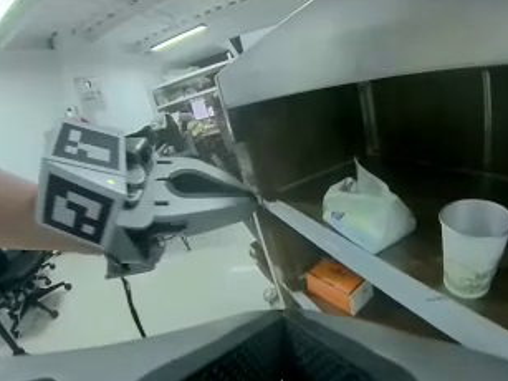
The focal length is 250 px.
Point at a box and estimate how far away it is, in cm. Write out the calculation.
Pixel: (335, 289)
Edge pixels: (308, 271), (364, 304)
Size in the image = sqrt((364 - 308)^2 + (304 - 271)^2) = 65 px
Real size ≈ 16.0 cm
Depth = focal length * real size / size in the image = 250 * 16.0 / 65 = 61.5 cm
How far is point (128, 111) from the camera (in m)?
3.603
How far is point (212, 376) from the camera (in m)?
0.066
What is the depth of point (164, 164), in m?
0.239
